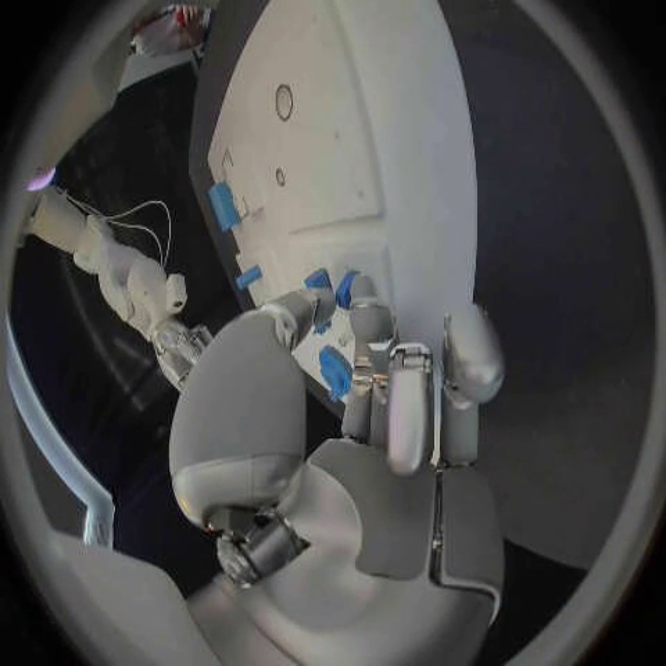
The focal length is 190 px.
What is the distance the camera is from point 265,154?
0.437ft

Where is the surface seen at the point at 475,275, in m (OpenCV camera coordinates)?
(0.076, -0.025, 0.083)

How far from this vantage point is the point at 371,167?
0.286 feet

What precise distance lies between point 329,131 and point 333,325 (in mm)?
146

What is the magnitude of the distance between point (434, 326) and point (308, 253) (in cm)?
12.0

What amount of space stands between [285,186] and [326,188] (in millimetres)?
50

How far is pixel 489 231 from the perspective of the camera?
0.225 feet

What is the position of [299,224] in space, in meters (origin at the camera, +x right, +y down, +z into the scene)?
(-0.032, -0.076, 0.152)

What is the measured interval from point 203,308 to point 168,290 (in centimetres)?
41.1

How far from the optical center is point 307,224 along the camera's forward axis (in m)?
0.144

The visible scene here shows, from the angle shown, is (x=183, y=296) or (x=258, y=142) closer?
(x=258, y=142)

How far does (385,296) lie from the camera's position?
12.5 cm

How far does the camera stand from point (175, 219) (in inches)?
17.66

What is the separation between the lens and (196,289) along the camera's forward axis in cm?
57.5

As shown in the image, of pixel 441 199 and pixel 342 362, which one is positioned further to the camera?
pixel 342 362

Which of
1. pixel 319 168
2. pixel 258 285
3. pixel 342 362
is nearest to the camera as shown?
pixel 319 168

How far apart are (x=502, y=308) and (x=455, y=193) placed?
57 millimetres

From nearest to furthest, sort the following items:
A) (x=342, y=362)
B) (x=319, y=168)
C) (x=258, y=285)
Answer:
(x=319, y=168) → (x=342, y=362) → (x=258, y=285)

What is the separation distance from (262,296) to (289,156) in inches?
9.12

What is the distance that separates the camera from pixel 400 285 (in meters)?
0.119

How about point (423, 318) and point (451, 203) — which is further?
point (423, 318)

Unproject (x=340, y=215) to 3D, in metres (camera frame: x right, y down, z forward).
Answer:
(0.004, -0.063, 0.116)

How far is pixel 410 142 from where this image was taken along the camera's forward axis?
0.231ft
